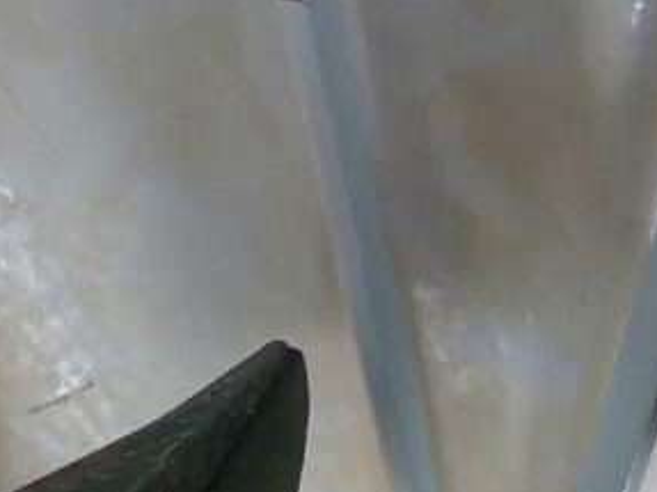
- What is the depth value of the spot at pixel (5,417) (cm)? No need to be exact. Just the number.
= 18
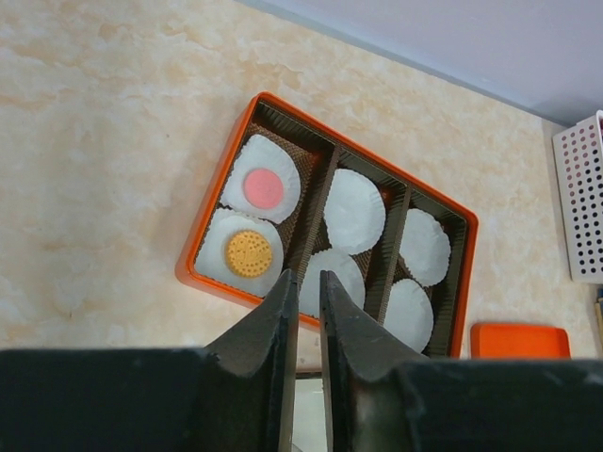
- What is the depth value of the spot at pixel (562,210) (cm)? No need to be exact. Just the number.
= 70
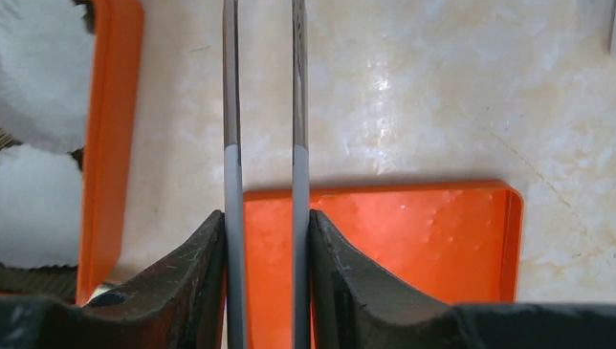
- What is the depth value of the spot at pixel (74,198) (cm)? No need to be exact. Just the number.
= 27
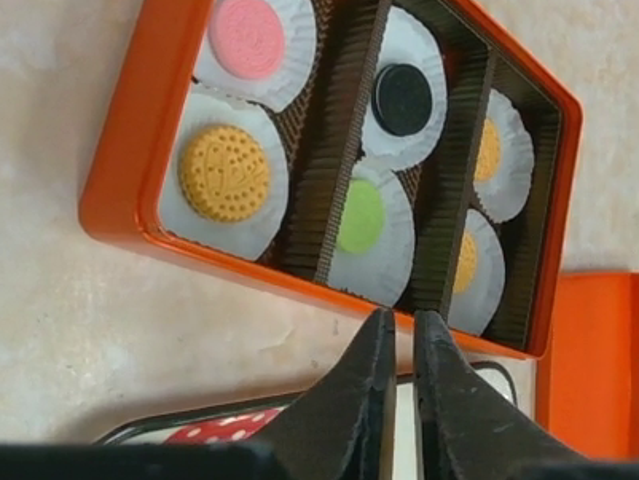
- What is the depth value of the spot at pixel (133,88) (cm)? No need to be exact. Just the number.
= 31
